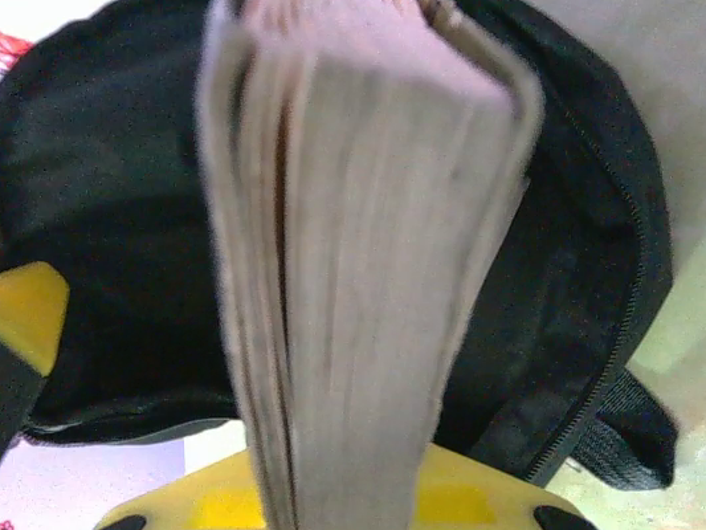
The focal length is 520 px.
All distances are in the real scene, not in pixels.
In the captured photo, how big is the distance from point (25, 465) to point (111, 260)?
0.625 meters

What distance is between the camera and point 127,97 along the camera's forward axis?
17.5 centimetres

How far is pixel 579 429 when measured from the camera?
0.232 meters

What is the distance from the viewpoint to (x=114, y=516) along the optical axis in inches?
2.52

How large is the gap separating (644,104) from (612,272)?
0.251ft

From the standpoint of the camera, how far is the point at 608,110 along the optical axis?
211 millimetres

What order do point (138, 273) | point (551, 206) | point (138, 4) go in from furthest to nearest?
point (551, 206)
point (138, 273)
point (138, 4)

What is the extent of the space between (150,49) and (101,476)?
27.45 inches

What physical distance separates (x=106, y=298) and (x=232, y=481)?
152 mm

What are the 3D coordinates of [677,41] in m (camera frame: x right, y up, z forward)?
(0.137, 0.094, 0.219)

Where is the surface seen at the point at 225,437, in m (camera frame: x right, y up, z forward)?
(-0.145, -0.197, 0.585)

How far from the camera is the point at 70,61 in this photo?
6.71 inches

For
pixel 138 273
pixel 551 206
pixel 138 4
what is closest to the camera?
pixel 138 4

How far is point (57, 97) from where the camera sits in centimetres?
16.9

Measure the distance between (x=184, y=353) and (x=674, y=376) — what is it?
0.665 feet

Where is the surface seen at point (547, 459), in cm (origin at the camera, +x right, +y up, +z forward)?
(8.7, -8.7, 23.7)

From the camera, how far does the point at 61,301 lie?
0.184 meters

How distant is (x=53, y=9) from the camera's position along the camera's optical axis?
53.3 cm

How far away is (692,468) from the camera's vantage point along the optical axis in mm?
208

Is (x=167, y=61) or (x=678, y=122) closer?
(x=167, y=61)

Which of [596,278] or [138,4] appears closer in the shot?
[138,4]

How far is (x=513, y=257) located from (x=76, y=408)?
0.201 metres
